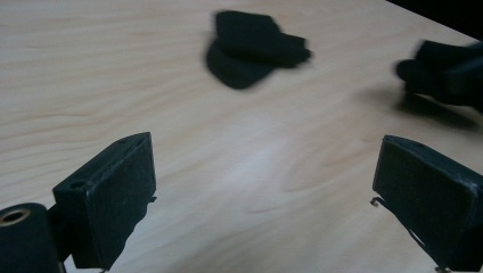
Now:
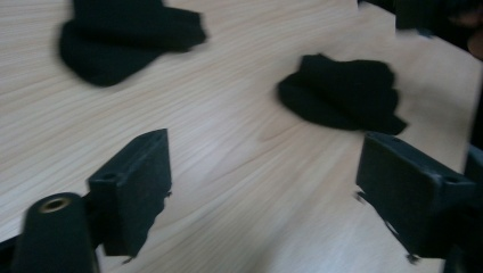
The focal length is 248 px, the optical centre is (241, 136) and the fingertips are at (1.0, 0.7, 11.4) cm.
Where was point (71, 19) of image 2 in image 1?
[215, 40]
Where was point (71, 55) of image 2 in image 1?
[217, 65]
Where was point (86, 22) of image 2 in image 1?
[225, 41]
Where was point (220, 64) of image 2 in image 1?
[322, 79]
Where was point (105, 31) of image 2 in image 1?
[238, 49]
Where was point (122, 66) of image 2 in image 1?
[251, 75]
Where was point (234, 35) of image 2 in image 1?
[331, 57]
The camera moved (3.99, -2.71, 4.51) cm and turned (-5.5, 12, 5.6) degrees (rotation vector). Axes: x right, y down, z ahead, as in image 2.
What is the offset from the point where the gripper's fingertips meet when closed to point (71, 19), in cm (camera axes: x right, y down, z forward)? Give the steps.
Same point in image 1: (215, 40)
Lens distortion: small
Without the rotation = (215, 40) rotated by (5.5, -12, -5.6) degrees = (146, 12)
Parallax in x = 146 - 71 = 75 px
Pixels from centre = 146 - 241 = -95 px
Depth = (focal length * move right - pixels from centre * move ahead) / parallax = (248 * 3.99 - (-95) * 4.51) / 75 = (989.52 - (-428.45)) / 75 = 1417.97 / 75 = 18.9 cm
Right of the camera ≈ -13.1 cm
Down from the camera ≈ -9.0 cm
From the fingertips = (right, down, depth) - fingertips = (-13.1, -9.0, 18.9) - (1.0, 0.7, 11.4) = (-14.1, -9.7, 7.5) cm
Between the fingers? no
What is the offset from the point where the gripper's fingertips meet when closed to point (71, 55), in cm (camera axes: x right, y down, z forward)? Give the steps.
Same point in image 1: (217, 65)
Lens distortion: small
Without the rotation = (217, 65) rotated by (5.5, -12, -5.6) degrees = (152, 40)
Parallax in x = 152 - 71 = 81 px
Pixels from centre = 152 - 241 = -89 px
Depth = (focal length * move right - pixels from centre * move ahead) / parallax = (248 * 3.99 - (-89) * 4.51) / 81 = (989.52 - (-401.39)) / 81 = 1390.91 / 81 = 17.2 cm
Right of the camera ≈ -12.0 cm
Down from the camera ≈ -5.7 cm
From the fingertips = (right, down, depth) - fingertips = (-12.0, -5.7, 17.2) - (1.0, 0.7, 11.4) = (-13.0, -6.4, 5.8) cm
Between the fingers? no
